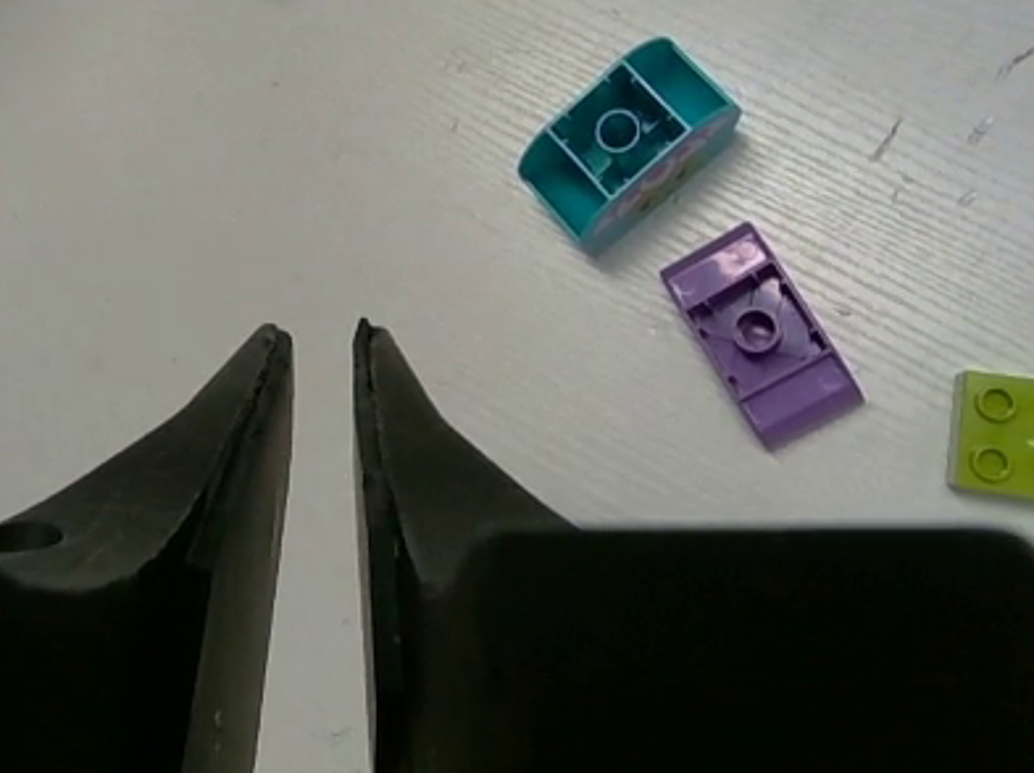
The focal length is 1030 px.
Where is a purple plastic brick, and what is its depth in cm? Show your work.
Pixel: (777, 364)
Endpoints: (708, 246), (816, 426)
Size in the image = √((816 − 708)² + (426 − 246)²) = 210 px
Actual size ≈ 6.1 cm
Depth = focal length × actual size / size in the image = 1030 × 6.1 / 210 = 29.9 cm
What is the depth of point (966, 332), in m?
0.297
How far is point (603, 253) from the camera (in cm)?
34.3
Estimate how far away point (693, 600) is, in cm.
3.2
